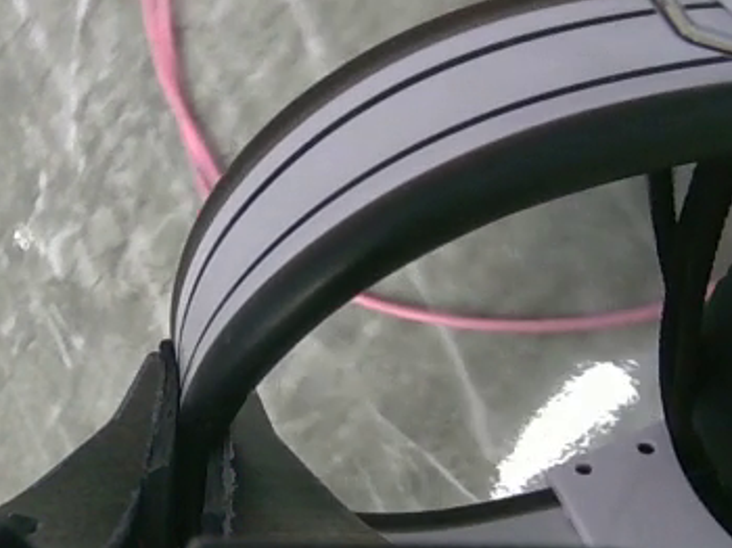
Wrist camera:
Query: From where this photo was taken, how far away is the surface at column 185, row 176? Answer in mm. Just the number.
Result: 324
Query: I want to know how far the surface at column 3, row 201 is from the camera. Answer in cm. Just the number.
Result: 34.5
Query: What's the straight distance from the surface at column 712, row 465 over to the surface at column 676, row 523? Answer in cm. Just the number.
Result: 1.6
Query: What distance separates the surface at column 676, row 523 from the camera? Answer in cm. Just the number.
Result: 20.1
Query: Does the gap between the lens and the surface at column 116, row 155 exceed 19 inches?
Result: No
